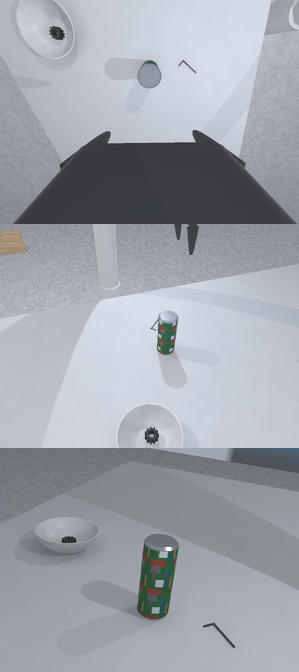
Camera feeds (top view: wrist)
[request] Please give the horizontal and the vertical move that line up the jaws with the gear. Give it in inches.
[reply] Left: 10.3 in / up: 5.8 in.
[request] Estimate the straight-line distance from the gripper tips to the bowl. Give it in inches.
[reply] About 17.7 in.
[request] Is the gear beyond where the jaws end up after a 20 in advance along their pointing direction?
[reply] Nope.
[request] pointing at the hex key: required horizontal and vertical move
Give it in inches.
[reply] Right: 4.4 in / up: 2.7 in.
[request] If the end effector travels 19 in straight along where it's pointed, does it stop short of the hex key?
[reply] Nope.
